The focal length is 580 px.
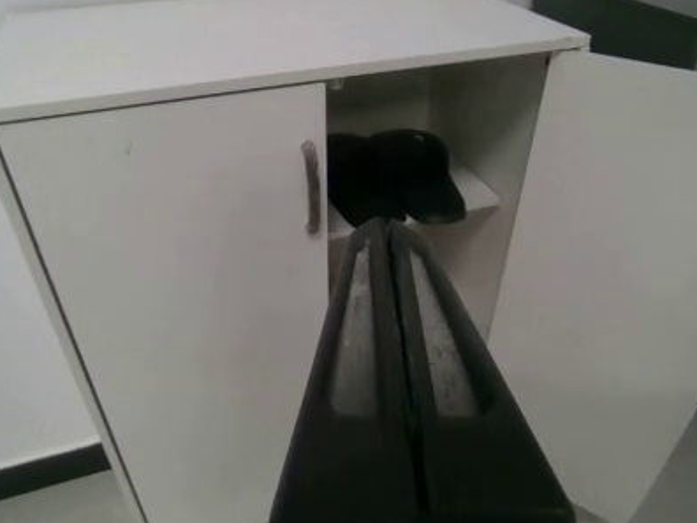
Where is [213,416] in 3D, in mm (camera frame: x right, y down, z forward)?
(-153, 176, 654)

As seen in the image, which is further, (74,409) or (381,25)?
(74,409)

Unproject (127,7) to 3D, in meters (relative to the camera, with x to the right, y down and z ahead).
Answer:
(-0.240, -0.275, 0.623)

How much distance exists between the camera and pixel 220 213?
1.650 feet

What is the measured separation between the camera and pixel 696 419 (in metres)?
1.205

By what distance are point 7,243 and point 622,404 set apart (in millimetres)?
818

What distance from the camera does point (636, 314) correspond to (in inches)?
25.88

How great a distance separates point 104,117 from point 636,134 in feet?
1.550

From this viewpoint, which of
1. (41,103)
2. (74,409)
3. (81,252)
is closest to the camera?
(41,103)

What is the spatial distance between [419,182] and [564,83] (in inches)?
8.56

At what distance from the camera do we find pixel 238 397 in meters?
0.650

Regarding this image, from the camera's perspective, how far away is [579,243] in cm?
64.9

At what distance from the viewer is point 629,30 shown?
2.256 ft

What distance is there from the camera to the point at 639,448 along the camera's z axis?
0.757m

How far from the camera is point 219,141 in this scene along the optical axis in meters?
0.464

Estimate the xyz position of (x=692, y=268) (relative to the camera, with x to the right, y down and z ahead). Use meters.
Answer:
(0.351, 0.007, 0.594)

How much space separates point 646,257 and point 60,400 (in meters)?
0.874

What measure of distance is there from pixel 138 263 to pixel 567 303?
49.3 centimetres

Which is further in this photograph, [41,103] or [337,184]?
[337,184]

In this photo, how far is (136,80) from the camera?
43.0 cm

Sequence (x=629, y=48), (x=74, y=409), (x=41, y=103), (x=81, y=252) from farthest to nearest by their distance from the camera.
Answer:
(x=74, y=409) > (x=629, y=48) > (x=81, y=252) > (x=41, y=103)

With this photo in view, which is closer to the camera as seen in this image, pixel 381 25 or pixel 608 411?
pixel 381 25

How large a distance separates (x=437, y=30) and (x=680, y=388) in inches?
19.34
